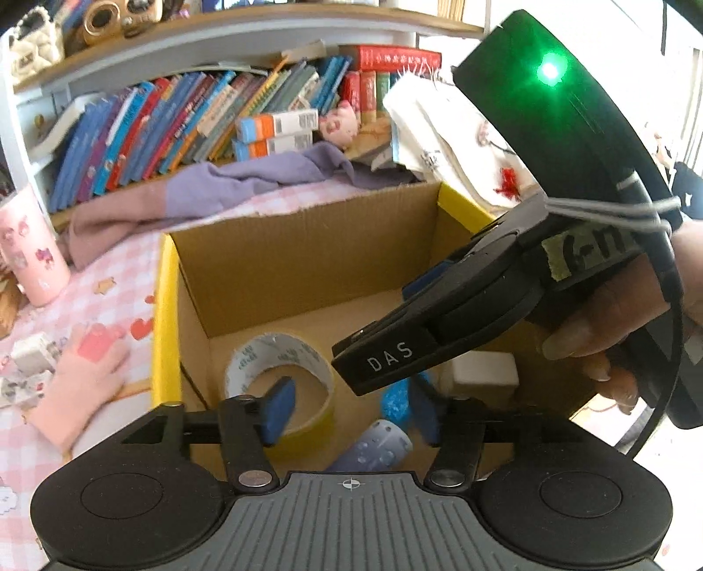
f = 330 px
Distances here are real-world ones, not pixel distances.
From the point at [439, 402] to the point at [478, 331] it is 25 millimetres.
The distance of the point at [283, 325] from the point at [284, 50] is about 587 millimetres.
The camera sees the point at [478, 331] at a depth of 95 millimetres.
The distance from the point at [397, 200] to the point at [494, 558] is 261 millimetres.
